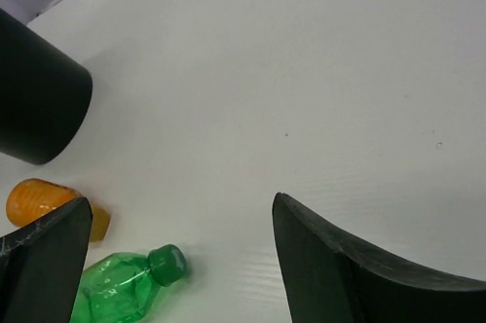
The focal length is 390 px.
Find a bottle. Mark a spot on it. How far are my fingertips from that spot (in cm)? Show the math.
Where the fingertips would meet: pixel (181, 204), depth: about 14.9 cm
Bottle: pixel (120, 287), depth: about 32.2 cm
Forward = object depth - fingertip depth = 32.2 - 14.9 = 17.3 cm
Right of the fingertips: about -5.7 cm
Down from the fingertips: about 9.2 cm
Straight-line distance = sqrt(forward^2 + right^2 + down^2) = sqrt(17.3^2 + (-5.7)^2 + 9.2^2) = 20.4 cm
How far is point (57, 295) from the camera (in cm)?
11.3
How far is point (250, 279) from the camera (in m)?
0.295
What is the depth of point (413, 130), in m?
0.263
